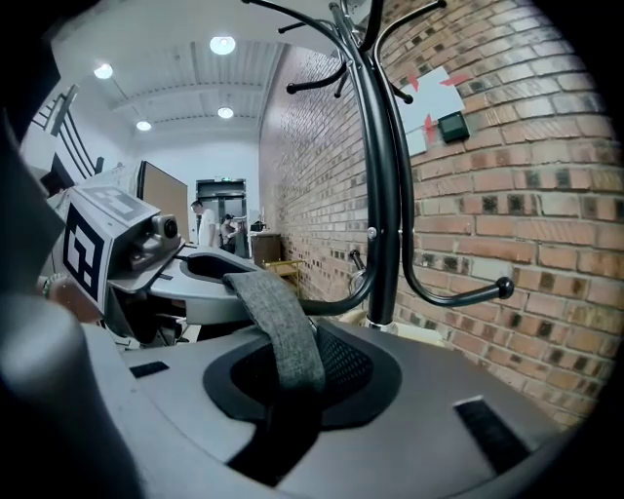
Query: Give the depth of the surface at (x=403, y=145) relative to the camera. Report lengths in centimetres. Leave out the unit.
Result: 12.4
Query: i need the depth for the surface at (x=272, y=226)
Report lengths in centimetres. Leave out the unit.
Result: 280.3
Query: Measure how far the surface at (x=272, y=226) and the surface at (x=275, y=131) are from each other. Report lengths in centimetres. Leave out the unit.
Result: 180.0
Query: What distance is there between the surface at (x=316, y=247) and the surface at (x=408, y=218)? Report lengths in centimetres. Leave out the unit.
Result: 105.6
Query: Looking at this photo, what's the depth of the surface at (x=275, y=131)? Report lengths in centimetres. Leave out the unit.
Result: 221.4
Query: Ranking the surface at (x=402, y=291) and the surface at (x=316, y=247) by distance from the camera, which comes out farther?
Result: surface at (x=316, y=247)
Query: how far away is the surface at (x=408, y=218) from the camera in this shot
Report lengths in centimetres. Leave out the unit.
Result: 13.3
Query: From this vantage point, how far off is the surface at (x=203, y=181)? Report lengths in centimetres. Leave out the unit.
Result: 439.9
